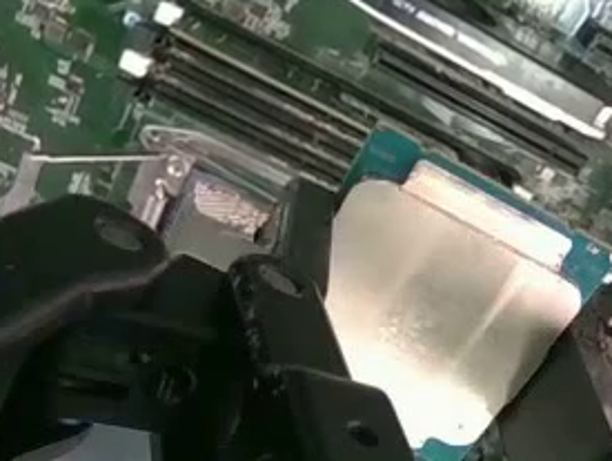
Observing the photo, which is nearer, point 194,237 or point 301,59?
point 301,59

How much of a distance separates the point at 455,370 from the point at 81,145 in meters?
0.235

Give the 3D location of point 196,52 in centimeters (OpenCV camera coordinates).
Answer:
(-3.8, -6.2, 32.4)

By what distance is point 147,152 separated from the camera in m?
0.337

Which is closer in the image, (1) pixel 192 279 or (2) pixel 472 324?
(1) pixel 192 279

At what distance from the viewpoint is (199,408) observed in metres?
0.105

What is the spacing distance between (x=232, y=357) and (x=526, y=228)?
2.27 inches

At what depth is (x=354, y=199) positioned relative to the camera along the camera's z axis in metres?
0.136

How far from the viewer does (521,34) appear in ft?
1.042

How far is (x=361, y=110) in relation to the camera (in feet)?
1.093

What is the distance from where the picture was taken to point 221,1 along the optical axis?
1.049 feet

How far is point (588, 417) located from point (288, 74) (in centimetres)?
22.3

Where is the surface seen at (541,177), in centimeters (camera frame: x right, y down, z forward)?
(9.1, -2.1, 34.0)

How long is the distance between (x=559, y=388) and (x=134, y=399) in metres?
0.070

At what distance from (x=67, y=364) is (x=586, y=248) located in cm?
8.2

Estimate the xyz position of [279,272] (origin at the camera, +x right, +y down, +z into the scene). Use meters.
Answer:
(-0.003, 0.006, 0.113)

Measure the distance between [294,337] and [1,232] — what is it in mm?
33

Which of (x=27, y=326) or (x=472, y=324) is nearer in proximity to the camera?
(x=27, y=326)

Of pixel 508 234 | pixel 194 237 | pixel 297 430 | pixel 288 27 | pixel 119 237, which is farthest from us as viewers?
pixel 194 237

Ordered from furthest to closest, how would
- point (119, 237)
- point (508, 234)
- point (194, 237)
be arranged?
point (194, 237), point (508, 234), point (119, 237)

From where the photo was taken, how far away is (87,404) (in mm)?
102

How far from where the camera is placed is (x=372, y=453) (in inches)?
3.22

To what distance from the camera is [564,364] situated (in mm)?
139
